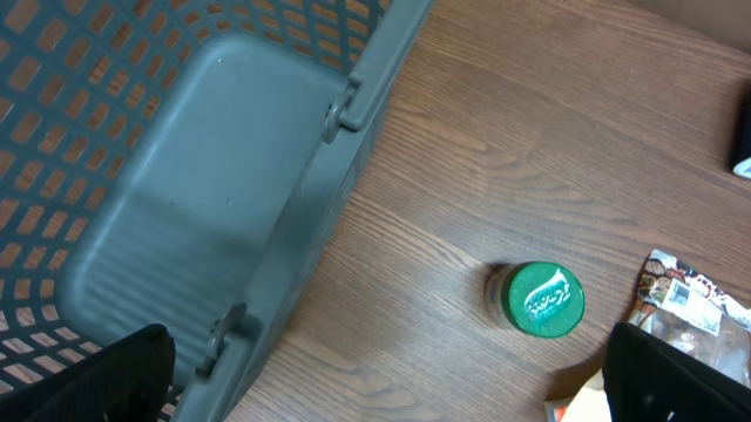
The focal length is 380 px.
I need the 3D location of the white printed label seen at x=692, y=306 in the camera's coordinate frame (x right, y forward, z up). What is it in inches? [12.7, 15.2, -3.8]
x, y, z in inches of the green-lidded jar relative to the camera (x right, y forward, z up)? [5.3, 12.8, -2.6]
